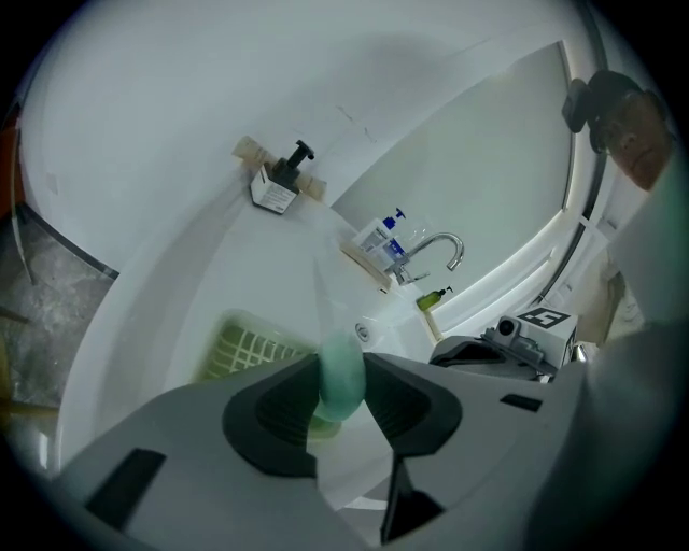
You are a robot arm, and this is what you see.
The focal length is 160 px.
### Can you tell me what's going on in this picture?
A gripper holds a pale green oval object over a white basin, with a green slatted tray, pump bottles and a curved metal faucet nearby.

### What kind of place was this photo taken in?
It looks like a washing area with a white basin or tub and a metal faucet.

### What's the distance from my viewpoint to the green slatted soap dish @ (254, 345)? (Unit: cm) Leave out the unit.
11.5

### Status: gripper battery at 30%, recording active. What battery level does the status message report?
30%

